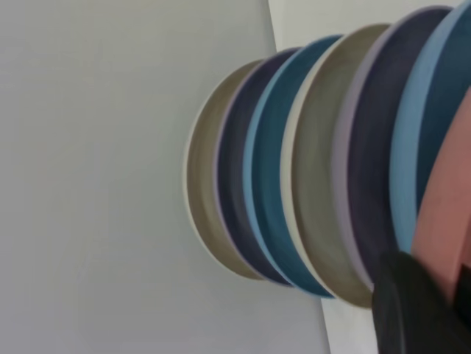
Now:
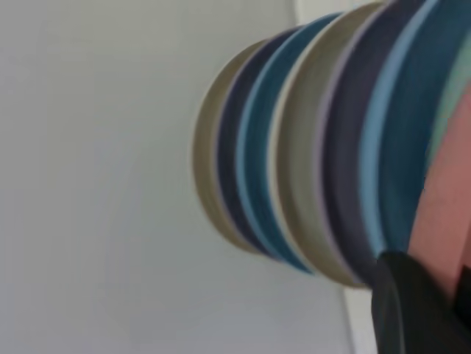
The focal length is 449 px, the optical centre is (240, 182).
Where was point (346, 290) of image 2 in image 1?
[325, 319]
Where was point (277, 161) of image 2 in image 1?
[292, 174]
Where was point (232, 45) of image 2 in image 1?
[217, 67]
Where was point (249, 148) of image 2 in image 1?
[257, 162]
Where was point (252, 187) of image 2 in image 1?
[259, 203]
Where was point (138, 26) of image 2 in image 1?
[125, 41]
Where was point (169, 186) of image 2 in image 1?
[151, 208]
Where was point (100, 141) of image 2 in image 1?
[80, 158]
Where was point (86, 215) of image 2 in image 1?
[62, 238]
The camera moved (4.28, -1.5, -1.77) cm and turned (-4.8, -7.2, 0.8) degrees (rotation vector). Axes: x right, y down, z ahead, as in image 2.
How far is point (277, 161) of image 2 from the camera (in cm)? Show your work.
Match in image 1: (292, 174)
Lens distortion: small
With the camera's turn undone = (292, 174) rotated by (4.8, 7.2, -0.8) degrees = (350, 134)
Disparity in x = 350 - 277 = 73 px
Pixels from centre = 350 - 240 = 110 px
Depth = (focal length * move right - pixels from centre * move ahead) / disparity = (449 * 4.28 - 110 * (-1.77)) / 73 = (1921.72 - (-194.7)) / 73 = 2116.42 / 73 = 29.0 cm
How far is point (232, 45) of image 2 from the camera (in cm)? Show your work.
Match in image 1: (217, 67)
Lens distortion: small
With the camera's turn undone = (217, 67) rotated by (4.8, 7.2, -0.8) degrees = (272, 26)
Disparity in x = 272 - 232 = 40 px
Pixels from centre = 272 - 240 = 32 px
Depth = (focal length * move right - pixels from centre * move ahead) / disparity = (449 * 4.28 - 32 * (-1.77)) / 40 = (1921.72 - (-56.64)) / 40 = 1978.36 / 40 = 49.5 cm
